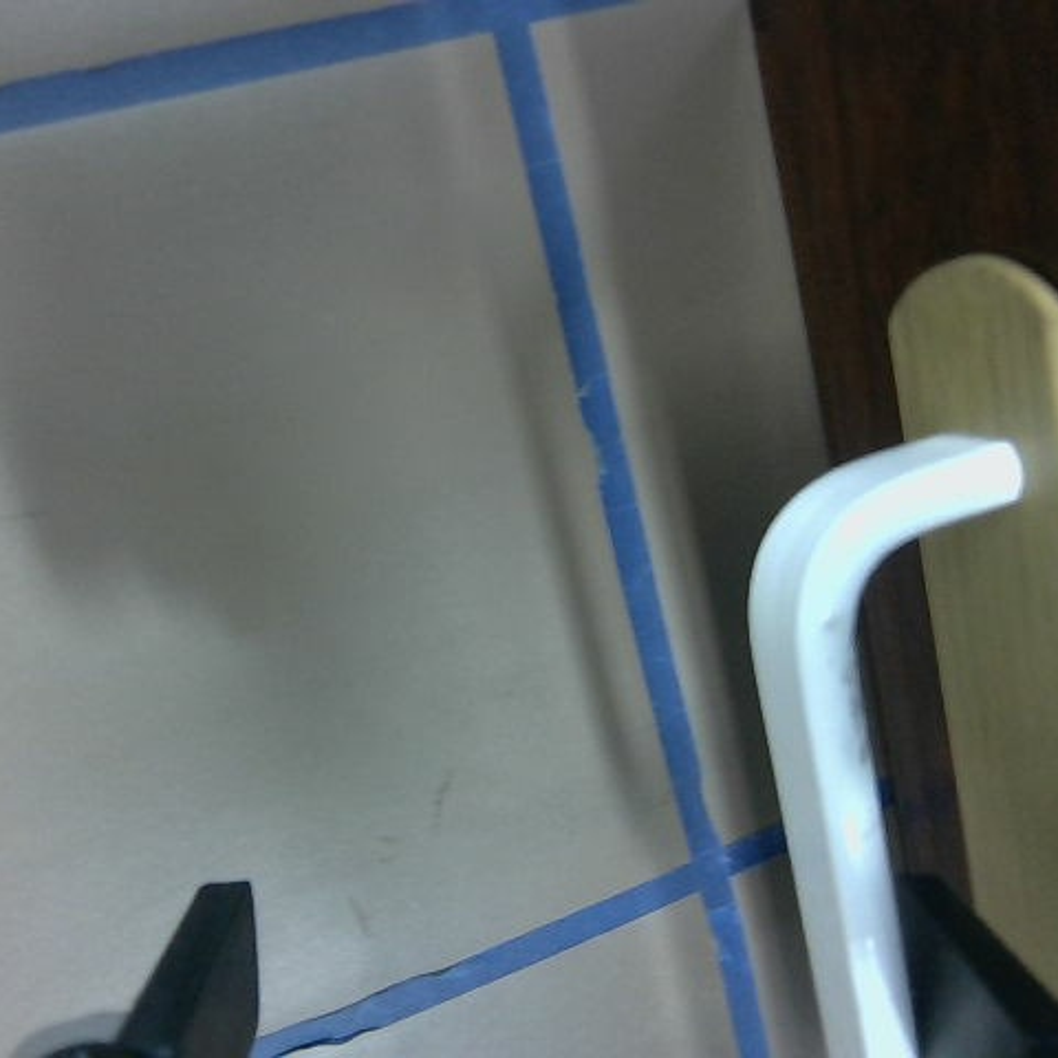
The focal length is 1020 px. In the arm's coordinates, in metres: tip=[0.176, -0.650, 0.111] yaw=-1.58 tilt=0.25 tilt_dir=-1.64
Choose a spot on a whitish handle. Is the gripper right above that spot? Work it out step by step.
Whitish handle: at (909, 490)
Going straight down, the gripper lands at: (422, 697)
Gap right in the picture ≈ 0.075 m
Gap up in the picture ≈ 0.059 m
Picture right, in the arm's axes = (cos(yaw), sin(yaw)) = (cos(-1.58), sin(-1.58)) = (-0.009, -1.000)
Picture up, in the arm's axes = (-sin(yaw), cos(yaw)) = (1.000, -0.009)
Move = gap right * picture right + gap up * picture up = 0.075 * (-0.009, -1.000) + 0.059 * (1.000, -0.009) = (0.058, -0.076) m
Goal = tip + move = (0.176, -0.650) + (0.058, -0.076) = (0.234, -0.726) m
Length of the move = sqrt(0.058^2 + (-0.076)^2) = 0.096 m
Lined up (within 0.02 m)? 0.096 >= 0.02, so no
